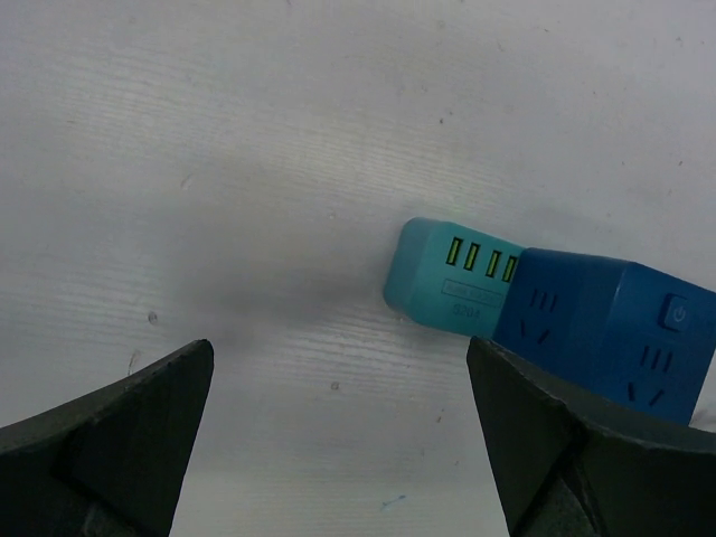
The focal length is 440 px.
Looking through the camera, the spot at pixel (x=30, y=339) is about 180 mm away.
Depth comparison of the spot at pixel (x=394, y=110) and the plug at (x=604, y=329): the farther is the spot at pixel (x=394, y=110).
The spot at pixel (x=339, y=510) sits 235 mm from the camera.
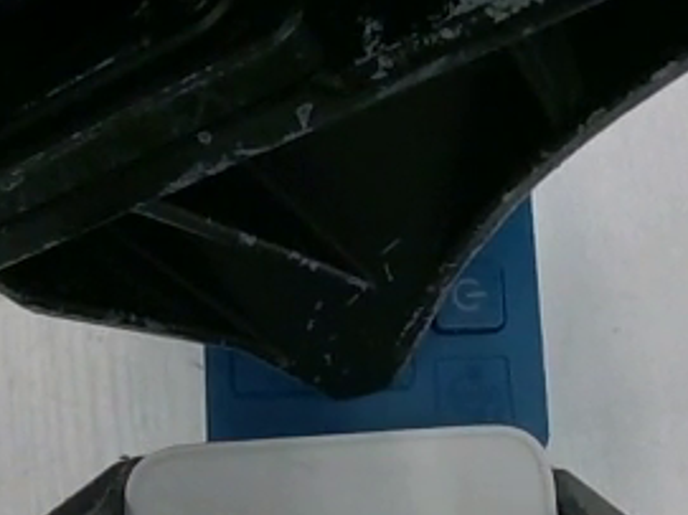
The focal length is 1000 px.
Looking through the camera, the spot at pixel (x=585, y=112) is about 95 mm away.
Depth comparison of the spot at pixel (x=526, y=511) and the spot at pixel (x=52, y=468): the farther is the spot at pixel (x=52, y=468).
The spot at pixel (x=77, y=252) sits 119 mm from the camera.
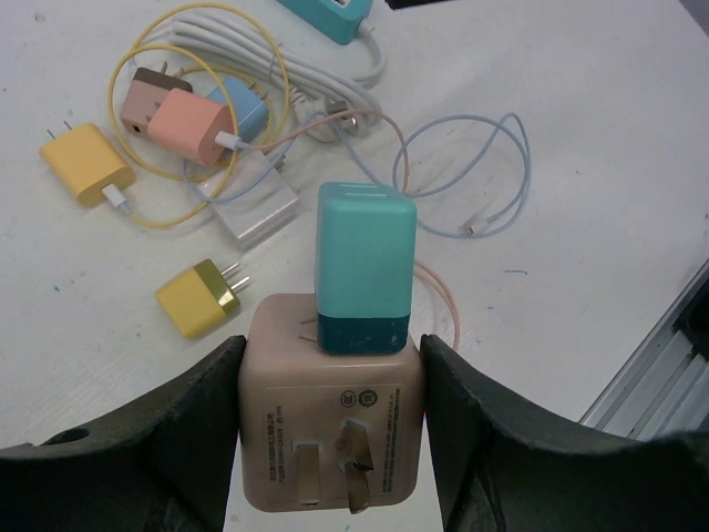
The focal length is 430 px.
Looking through the camera, the beige cube socket at (x=332, y=438) is about 122 mm away.
Depth comparison of the spot at pixel (x=479, y=180) and the small olive-yellow plug at (x=202, y=297): the farther is the spot at pixel (x=479, y=180).
The teal plug at (x=366, y=266) sits 113 mm from the camera.
